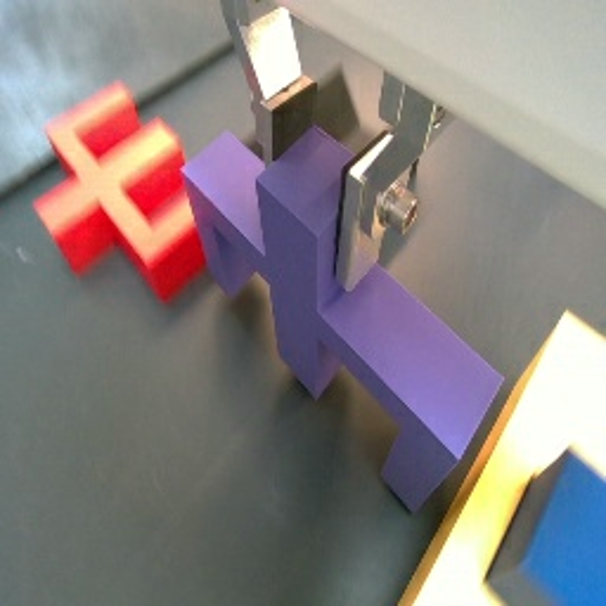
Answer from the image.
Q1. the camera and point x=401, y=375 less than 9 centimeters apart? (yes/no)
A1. no

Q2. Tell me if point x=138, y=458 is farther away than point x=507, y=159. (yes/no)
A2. no

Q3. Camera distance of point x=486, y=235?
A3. ~26 centimeters

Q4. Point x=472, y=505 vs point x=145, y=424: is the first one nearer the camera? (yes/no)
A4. yes

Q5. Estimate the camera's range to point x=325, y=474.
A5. ~19 centimeters

